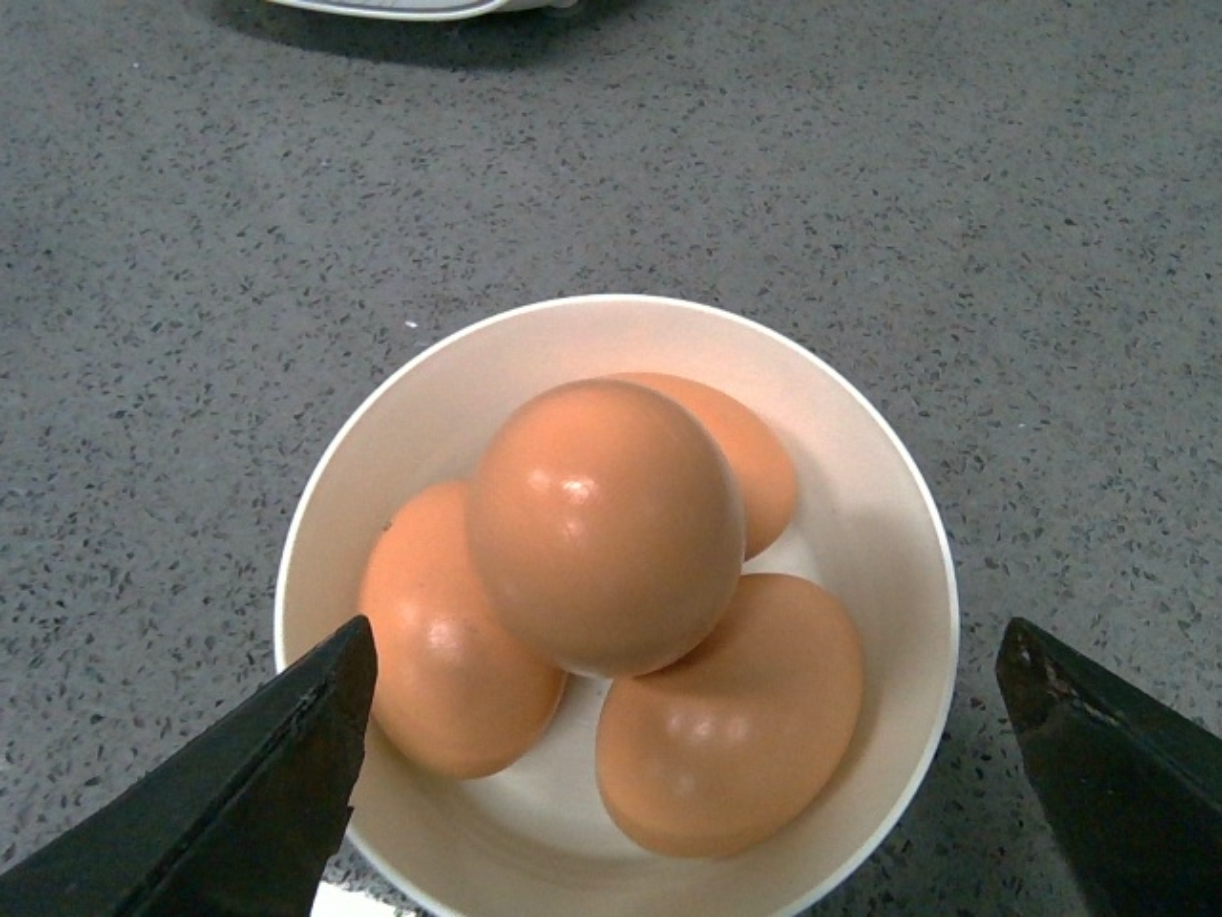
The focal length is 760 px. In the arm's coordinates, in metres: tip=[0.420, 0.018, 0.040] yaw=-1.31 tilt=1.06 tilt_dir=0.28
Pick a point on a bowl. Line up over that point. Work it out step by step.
Bowl: pixel (898, 518)
Spot straight below the gripper: (667, 667)
Offset right in the image ≈ 0.044 m
Offset up in the image ≈ 0.033 m
Image right, in the arm's axes = (cos(yaw), sin(yaw)) = (cos(-1.31), sin(-1.31)) = (0.258, -0.966)
Image up, in the arm's axes = (-sin(yaw), cos(yaw)) = (0.966, 0.258)
Move = offset right × image right + offset up × image up = 0.044 × (0.258, -0.966) + 0.033 × (0.966, 0.258) = (0.043, -0.034) m
Goal = tip + move = (0.420, 0.018) + (0.043, -0.034) = (0.463, -0.016) m
Distance to move = √(0.043² + (-0.034)²) = 0.055 m
Lined up before moving (within 0.02 m)? 0.055 ≥ 0.02, so no
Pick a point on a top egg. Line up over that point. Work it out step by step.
Top egg: pixel (608, 522)
Spot straight below the gripper: (667, 667)
Offset right in the image ≈ -0.009 m
Offset up in the image ≈ 0.013 m
Image right, in the arm's axes = (cos(yaw), sin(yaw)) = (cos(-1.31), sin(-1.31)) = (0.258, -0.966)
Image up, in the arm's axes = (-sin(yaw), cos(yaw)) = (0.966, 0.258)
Move = offset right × image right + offset up × image up = -0.009 × (0.258, -0.966) + 0.013 × (0.966, 0.258) = (0.010, 0.012) m
Goal = tip + move = (0.420, 0.018) + (0.010, 0.012) = (0.430, 0.030) m
Distance to move = √(0.010² + 0.012²) = 0.016 m
Lined up before moving (within 0.02 m)? 0.016 < 0.02, so yes
